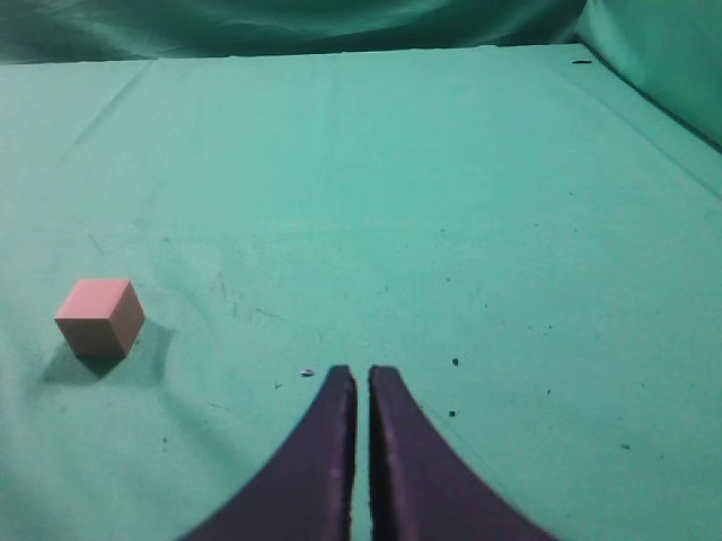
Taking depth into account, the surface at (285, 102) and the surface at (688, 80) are 36.1 cm apart.
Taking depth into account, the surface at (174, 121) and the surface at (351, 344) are 34.5 cm apart.
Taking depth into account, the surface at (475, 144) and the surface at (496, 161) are 3.2 cm apart.
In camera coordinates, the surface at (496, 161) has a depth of 44.2 cm.
